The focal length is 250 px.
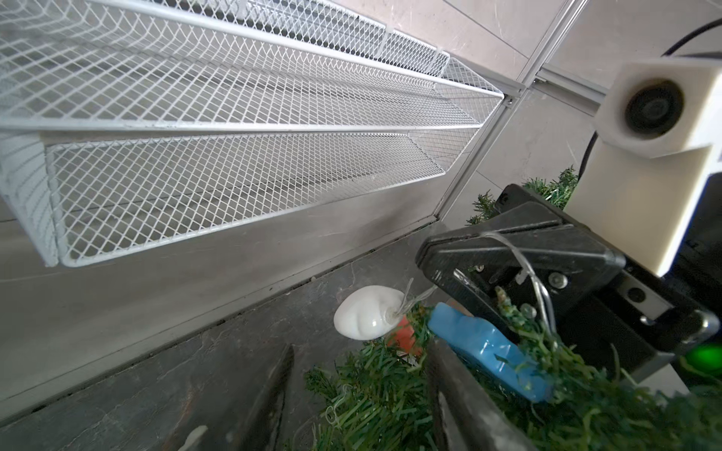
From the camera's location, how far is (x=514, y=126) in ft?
2.340

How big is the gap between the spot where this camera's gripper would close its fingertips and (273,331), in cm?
38.4

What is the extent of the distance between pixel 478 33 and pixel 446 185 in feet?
1.435

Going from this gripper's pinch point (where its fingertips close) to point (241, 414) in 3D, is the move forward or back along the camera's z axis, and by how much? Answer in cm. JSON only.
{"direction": "back", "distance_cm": 3.3}

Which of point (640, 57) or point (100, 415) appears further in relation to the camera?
point (640, 57)

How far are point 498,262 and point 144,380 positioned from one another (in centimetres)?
44.2

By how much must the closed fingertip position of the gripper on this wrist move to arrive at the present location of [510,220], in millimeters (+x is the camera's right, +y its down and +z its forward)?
(77, -48, 33)

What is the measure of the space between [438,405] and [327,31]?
0.934 feet

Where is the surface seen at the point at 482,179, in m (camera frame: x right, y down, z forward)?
(0.387, -0.107, 0.804)

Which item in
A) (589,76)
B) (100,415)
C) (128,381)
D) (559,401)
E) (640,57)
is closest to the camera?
(559,401)

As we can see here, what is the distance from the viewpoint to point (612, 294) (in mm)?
119

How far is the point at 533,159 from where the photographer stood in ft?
2.300

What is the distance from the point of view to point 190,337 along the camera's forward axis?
38.2 centimetres

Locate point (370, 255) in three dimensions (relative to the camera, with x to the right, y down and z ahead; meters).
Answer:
(0.025, 0.094, 0.632)

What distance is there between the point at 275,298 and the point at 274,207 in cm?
30.2

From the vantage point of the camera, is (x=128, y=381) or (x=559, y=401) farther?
(x=128, y=381)

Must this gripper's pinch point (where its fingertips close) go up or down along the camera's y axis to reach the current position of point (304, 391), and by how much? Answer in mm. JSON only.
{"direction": "down", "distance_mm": 196}

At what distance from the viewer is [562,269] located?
0.113 meters

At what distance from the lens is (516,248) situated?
111 mm

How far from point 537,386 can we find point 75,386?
1.591 feet

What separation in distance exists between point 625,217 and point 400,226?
641mm

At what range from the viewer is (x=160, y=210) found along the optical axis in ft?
0.588

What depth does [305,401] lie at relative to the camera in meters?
0.370

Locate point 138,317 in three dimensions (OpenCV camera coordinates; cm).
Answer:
(-29.9, 12.9, 33.9)

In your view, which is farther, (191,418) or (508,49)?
(508,49)

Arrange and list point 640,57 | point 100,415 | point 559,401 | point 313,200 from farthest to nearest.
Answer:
point 640,57
point 100,415
point 313,200
point 559,401

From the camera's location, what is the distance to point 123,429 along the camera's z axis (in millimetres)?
292
